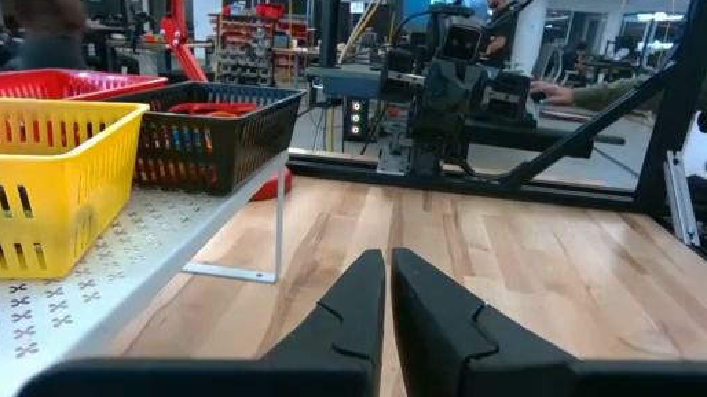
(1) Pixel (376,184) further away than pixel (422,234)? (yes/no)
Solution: yes
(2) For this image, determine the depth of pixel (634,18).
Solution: Estimated at 3.422 m.
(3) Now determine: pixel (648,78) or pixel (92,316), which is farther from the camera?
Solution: Pixel (648,78) is deeper.
